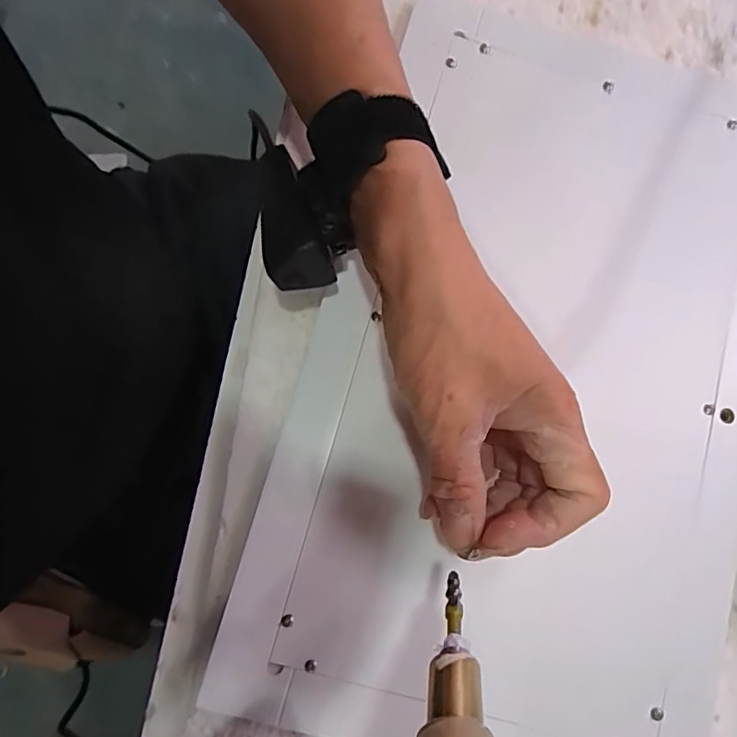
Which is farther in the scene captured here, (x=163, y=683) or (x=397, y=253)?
(x=163, y=683)

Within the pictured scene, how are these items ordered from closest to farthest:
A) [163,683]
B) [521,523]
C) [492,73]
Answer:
[521,523] < [163,683] < [492,73]

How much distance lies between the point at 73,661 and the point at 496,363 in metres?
0.419

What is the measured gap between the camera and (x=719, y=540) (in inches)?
10.82

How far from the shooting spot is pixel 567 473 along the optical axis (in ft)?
0.689

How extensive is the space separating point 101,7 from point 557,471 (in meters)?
1.624

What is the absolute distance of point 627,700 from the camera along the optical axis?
9.83 inches

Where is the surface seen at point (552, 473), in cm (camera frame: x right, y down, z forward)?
(7.7, 4.5, 21.4)

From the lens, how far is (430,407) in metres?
0.214

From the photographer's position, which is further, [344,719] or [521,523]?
[344,719]

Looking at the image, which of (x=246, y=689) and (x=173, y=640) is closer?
(x=246, y=689)

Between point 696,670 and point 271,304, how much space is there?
1.007ft

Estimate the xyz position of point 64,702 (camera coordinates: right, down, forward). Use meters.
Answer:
(-0.600, 0.672, 1.075)

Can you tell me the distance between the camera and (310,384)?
1.008 ft

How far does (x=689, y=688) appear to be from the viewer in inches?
9.94

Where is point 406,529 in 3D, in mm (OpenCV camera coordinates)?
(21, 85, 272)

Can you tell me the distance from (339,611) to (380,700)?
0.155 feet

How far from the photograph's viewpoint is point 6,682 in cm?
108.4

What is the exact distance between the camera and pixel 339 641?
26.0cm

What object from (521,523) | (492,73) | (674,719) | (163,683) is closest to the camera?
(521,523)

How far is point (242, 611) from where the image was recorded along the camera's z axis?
26.5cm

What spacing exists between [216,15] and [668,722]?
163.5 centimetres

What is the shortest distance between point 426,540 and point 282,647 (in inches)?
3.48
